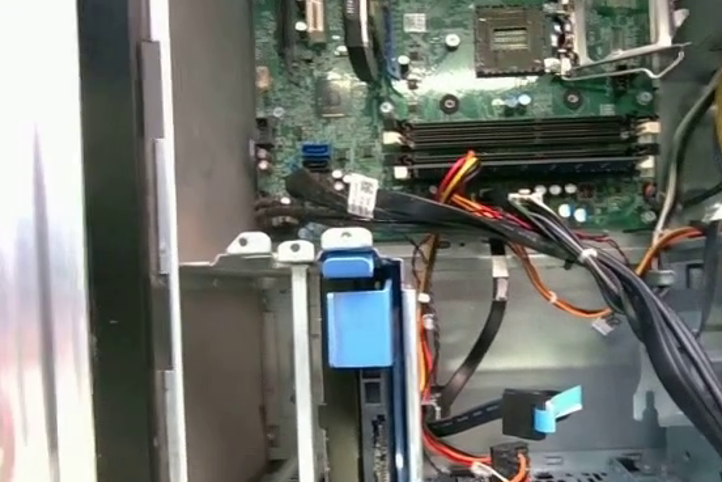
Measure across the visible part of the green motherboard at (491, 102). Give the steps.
Real span ≈ 24.2 cm
Endpoints: (258, 102), (654, 102)
Span in the image = 654 − 258 = 396 px
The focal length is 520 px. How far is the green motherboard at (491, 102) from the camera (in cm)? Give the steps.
Depth = focal length × real span / span in the image = 520 × 24.2 / 396 = 31.8 cm
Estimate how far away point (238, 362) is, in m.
0.287
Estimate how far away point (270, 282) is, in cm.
33.1
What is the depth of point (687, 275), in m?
0.271
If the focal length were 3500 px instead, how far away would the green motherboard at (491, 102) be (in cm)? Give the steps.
Depth = focal length × real span / span in the image = 3500 × 24.2 / 396 = 213.9 cm
